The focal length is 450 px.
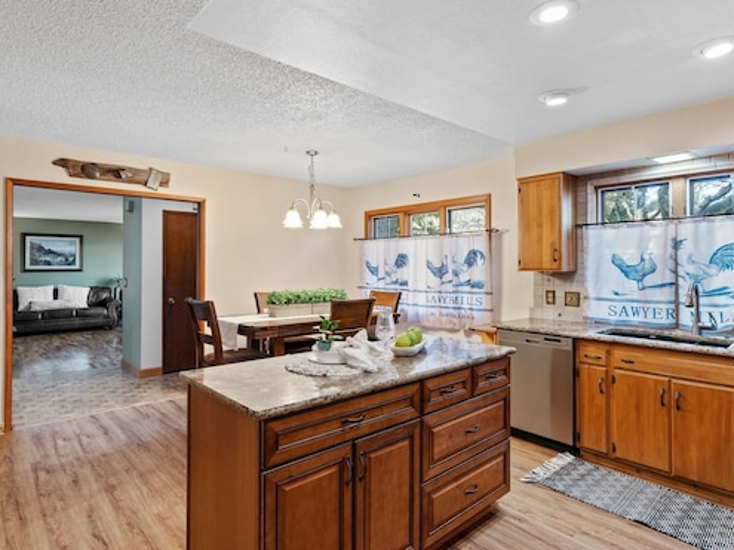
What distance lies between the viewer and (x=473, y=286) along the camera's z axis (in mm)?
4505

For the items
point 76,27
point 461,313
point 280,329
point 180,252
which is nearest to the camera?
point 76,27

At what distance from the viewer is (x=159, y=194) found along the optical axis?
4.51 metres

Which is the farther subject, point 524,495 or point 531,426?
point 531,426

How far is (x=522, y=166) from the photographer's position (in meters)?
3.81

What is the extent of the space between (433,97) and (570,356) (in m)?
1.98

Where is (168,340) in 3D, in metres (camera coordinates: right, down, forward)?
(-2.42, 0.79, 5.54)

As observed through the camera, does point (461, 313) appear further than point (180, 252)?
No

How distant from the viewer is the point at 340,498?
165 centimetres

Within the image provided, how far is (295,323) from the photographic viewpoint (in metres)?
4.05

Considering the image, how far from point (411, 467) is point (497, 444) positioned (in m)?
0.70

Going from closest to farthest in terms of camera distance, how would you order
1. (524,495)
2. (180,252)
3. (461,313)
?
(524,495) < (461,313) < (180,252)

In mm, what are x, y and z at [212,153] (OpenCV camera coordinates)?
(-1483, -1175, 4298)

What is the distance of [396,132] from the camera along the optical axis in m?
3.65

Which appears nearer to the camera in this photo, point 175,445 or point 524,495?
point 524,495

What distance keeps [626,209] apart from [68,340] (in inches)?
345

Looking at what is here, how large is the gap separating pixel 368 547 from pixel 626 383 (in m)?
2.03

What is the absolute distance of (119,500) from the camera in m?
2.64

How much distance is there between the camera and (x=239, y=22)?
1.89 metres

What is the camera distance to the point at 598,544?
7.22 ft

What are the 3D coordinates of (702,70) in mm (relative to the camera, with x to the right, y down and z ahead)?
(1807, -1104, 2364)

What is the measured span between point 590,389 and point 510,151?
2271mm

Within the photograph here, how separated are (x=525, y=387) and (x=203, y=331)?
272 cm
